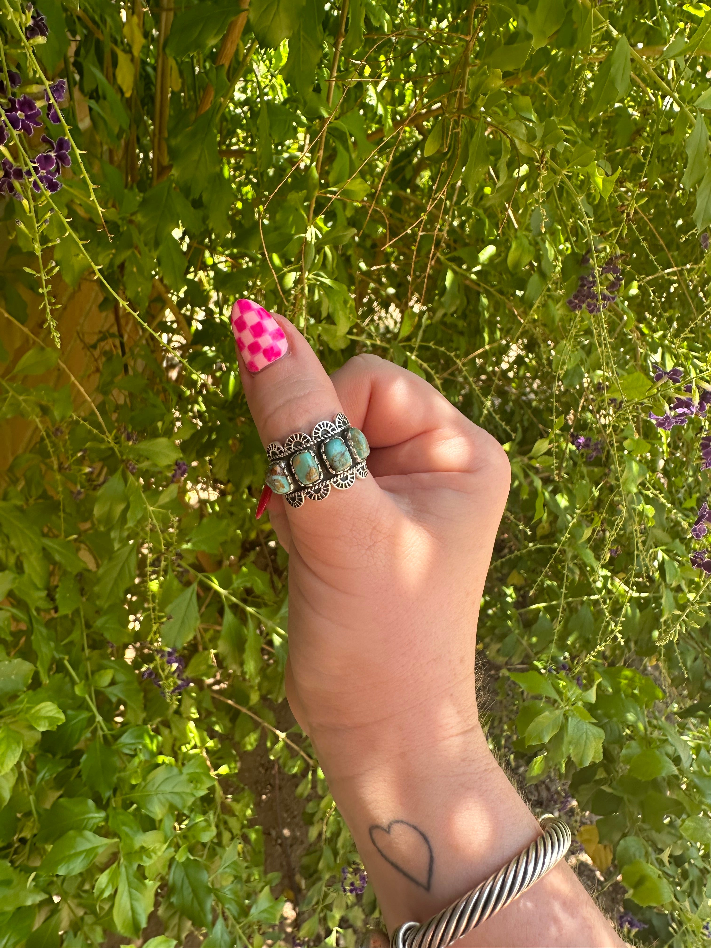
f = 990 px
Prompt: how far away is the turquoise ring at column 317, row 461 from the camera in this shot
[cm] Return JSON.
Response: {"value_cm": 20.7}

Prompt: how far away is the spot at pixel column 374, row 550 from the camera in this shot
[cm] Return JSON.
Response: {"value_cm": 21.9}

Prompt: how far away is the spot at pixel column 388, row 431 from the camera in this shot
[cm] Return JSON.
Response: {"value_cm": 25.2}

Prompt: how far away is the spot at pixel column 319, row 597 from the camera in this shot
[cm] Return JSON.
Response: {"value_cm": 22.4}

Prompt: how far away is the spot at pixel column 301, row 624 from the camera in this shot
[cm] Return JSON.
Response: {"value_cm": 23.0}

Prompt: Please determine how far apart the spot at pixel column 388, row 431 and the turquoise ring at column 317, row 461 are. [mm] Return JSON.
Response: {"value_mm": 48}

